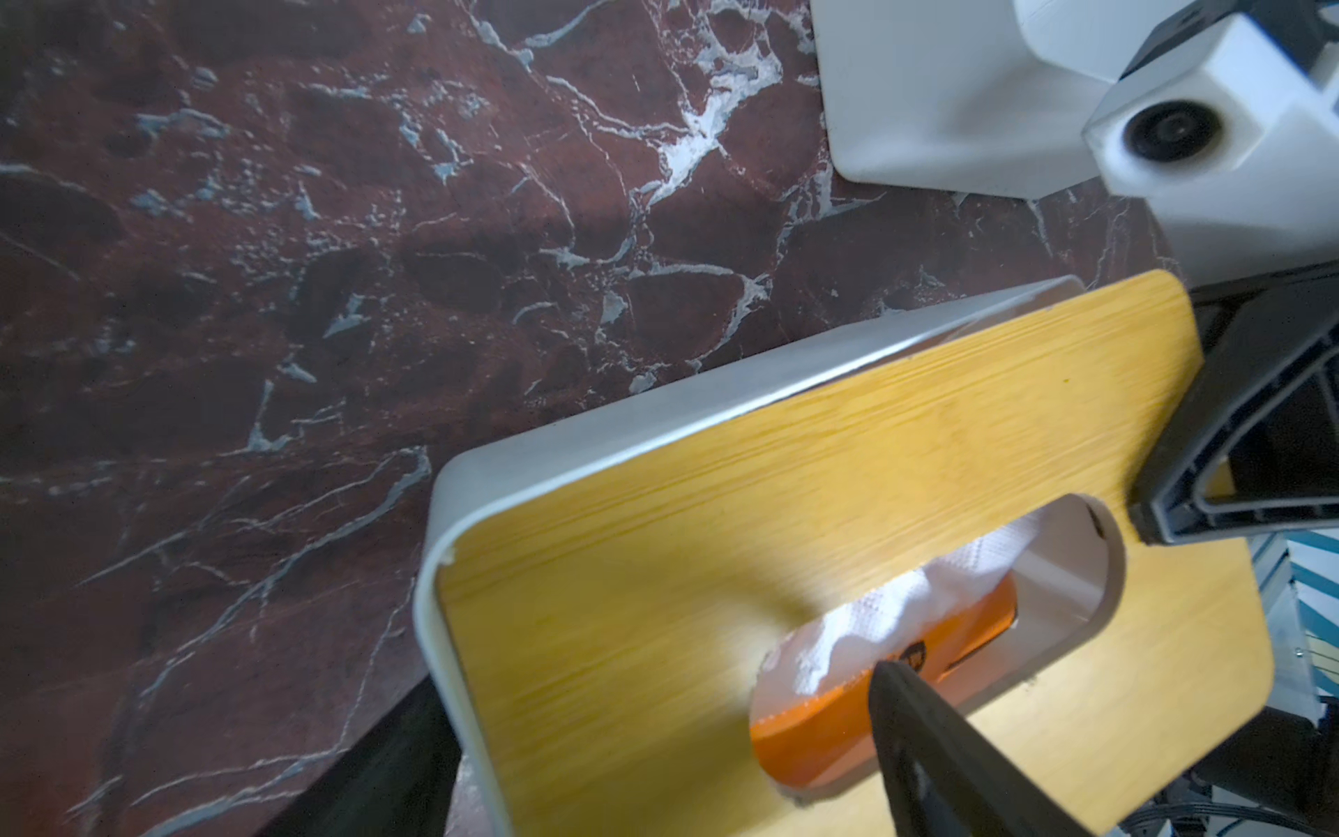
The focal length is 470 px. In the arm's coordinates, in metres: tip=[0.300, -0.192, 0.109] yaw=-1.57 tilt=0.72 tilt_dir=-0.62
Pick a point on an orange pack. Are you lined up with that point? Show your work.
Orange pack: pixel (824, 730)
Going straight down, the gripper lands at: (668, 682)
Offset right in the picture ~ 0.044 m
Offset up in the picture ~ -0.020 m
Picture right, in the arm's axes = (cos(yaw), sin(yaw)) = (cos(-1.57), sin(-1.57)) = (0.001, -1.000)
Picture up, in the arm's axes = (-sin(yaw), cos(yaw)) = (1.000, 0.001)
Move = offset right * picture right + offset up * picture up = 0.044 * (0.001, -1.000) + (-0.020) * (1.000, 0.001) = (-0.020, -0.044) m
Target = tip + move = (0.300, -0.192) + (-0.020, -0.044) = (0.280, -0.236) m
Distance to move = sqrt((-0.020)**2 + (-0.044)**2) = 0.048 m
Lined up (within 0.02 m)? 0.048 >= 0.02, so no
